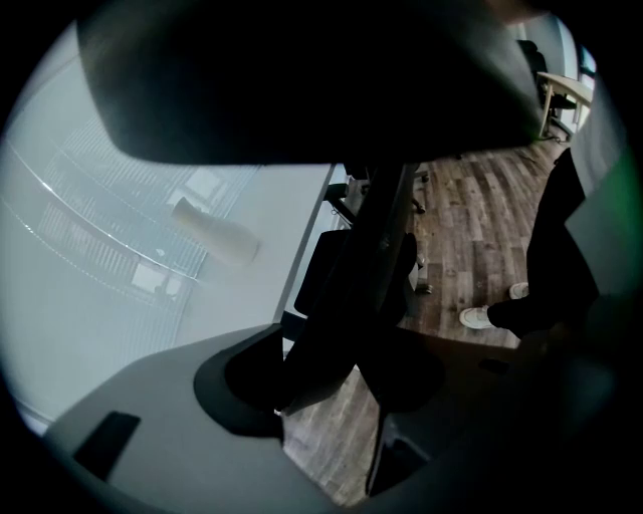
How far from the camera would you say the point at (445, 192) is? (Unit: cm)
It's about 104.5 cm away.

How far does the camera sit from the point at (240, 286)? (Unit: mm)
346 mm, roughly.

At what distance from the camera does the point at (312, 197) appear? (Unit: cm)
Its depth is about 34.4 cm.

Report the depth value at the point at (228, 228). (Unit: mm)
I'd say 316 mm.

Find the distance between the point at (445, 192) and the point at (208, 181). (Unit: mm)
Looks like 1708 mm.

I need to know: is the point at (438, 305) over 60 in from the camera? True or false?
False.

